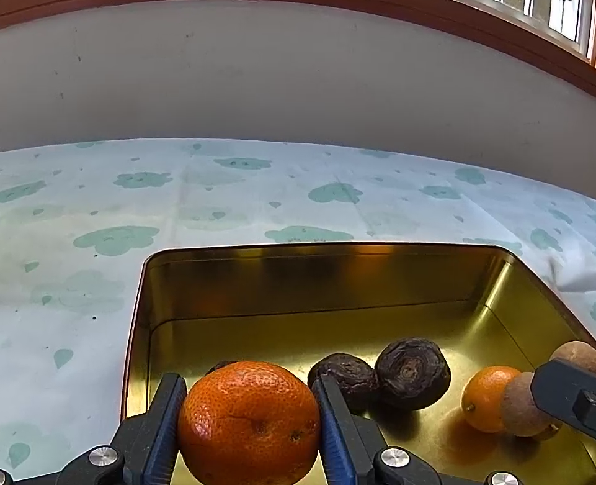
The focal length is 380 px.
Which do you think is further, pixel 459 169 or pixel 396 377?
pixel 459 169

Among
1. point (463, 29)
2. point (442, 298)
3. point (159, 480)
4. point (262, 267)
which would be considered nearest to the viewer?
point (159, 480)

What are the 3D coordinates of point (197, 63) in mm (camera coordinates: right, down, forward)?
(-153, -294, 558)

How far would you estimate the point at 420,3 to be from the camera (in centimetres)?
53.4

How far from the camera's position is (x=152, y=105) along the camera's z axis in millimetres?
580

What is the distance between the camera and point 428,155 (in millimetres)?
677

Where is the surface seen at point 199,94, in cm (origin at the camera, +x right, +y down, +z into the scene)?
(-15.5, -24.7, 58.3)

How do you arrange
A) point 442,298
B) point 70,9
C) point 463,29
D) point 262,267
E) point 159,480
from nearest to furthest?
point 159,480 → point 262,267 → point 442,298 → point 70,9 → point 463,29

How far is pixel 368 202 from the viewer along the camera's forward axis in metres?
0.39

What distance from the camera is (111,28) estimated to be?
50.4cm

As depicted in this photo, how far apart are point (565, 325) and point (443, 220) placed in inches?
8.47

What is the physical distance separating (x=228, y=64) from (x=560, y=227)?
0.56 metres

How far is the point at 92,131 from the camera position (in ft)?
1.91

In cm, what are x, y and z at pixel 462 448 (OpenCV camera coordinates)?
(8.6, 9.9, 15.9)

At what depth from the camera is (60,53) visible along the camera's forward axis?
0.50 meters

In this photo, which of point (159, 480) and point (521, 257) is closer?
point (159, 480)

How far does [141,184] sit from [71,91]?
0.35 m

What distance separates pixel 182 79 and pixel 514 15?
2.378 ft

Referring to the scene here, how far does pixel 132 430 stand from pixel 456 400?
0.17m

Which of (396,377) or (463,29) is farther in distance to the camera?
(463,29)

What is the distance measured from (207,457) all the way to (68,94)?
0.67 metres

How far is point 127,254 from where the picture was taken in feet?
0.85

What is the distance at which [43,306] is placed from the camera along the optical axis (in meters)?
0.20
